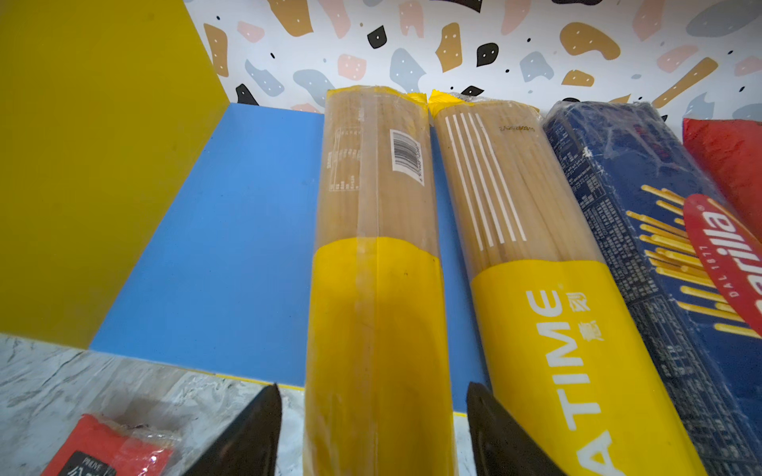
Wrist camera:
(1) A person facing toward the camera: which side of the red-ended spaghetti pack located at 104,448 is the Barilla pack located at 681,252 on for them, left or right?
Solution: left
(2) If the robot collected items in top-down order as shown in the photo, which of the Barilla pack located at 681,252 or the yellow-ended pack located at 575,380 would be collected earlier?
Solution: the Barilla pack
(3) An arrow drawn on the photo from the yellow-ended pack located at 575,380 to the red-ended spaghetti pack located at 104,448 points which way horizontally, left or right?
Solution: left
(4) Which way should a virtual pan shift the view, right or left, so that the yellow-ended pack located at 575,380 drifts toward the centre?
Solution: right
(5) If the camera were focused on the red-ended spaghetti pack located at 104,448, would switching to the yellow-ended pack located at 575,380 mean focusing nearer?
Solution: yes
